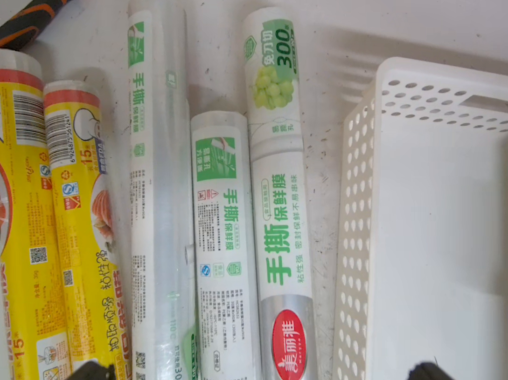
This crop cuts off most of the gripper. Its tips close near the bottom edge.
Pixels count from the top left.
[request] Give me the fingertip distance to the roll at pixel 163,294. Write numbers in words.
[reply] fifteen centimetres
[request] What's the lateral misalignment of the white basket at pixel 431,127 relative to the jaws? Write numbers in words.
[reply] eighteen centimetres right
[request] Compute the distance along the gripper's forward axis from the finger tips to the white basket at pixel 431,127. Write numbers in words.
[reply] twenty-six centimetres
